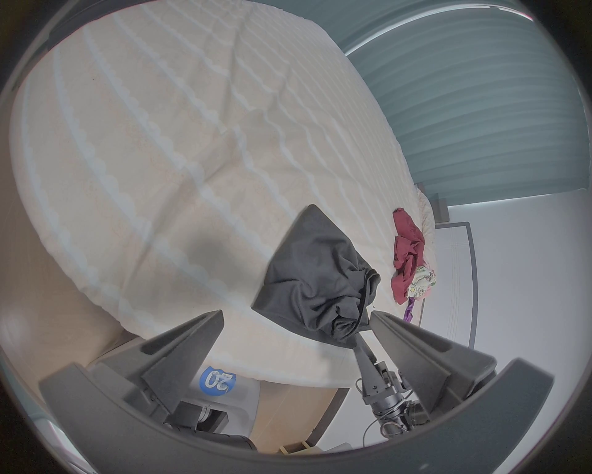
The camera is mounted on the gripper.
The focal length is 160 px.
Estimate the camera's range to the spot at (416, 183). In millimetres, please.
Depth: 1443 mm.
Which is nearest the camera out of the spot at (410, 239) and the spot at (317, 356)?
That's the spot at (317, 356).
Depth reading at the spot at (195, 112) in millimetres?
Close to 153 mm.
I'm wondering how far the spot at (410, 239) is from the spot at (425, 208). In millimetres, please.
815 mm
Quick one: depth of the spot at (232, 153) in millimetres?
185 mm, roughly.
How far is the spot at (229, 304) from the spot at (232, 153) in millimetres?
I'd say 188 mm.
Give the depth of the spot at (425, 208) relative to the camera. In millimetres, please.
Its depth is about 1091 mm.
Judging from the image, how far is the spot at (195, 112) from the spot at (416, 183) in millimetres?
I get 1990 mm.
